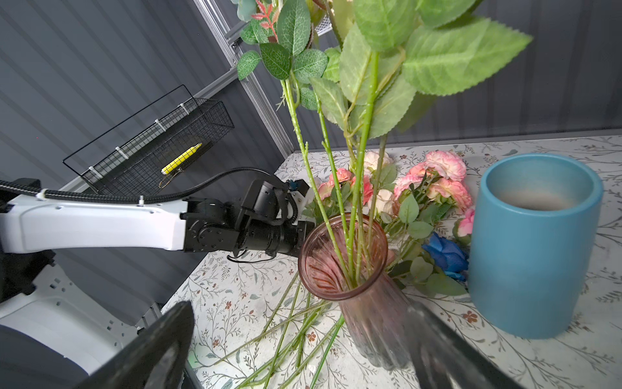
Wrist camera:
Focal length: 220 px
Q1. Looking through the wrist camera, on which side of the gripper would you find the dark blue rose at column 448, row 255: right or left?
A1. right

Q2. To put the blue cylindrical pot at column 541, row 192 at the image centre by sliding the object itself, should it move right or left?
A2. left

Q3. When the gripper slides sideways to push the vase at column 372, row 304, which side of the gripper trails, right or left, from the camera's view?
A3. left

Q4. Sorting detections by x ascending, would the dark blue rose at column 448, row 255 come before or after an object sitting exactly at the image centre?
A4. after

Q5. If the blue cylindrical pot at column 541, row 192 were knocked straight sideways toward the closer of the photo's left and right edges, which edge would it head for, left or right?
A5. right

